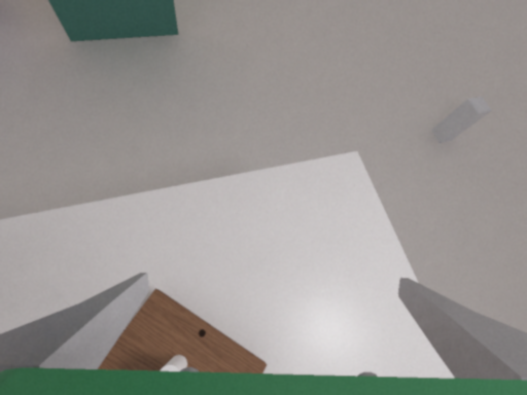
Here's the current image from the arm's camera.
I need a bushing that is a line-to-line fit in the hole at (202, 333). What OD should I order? 8 millimetres.
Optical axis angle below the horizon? 66 deg.
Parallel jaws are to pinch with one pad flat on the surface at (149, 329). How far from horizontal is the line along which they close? 90 deg.
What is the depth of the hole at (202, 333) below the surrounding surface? 11 millimetres.
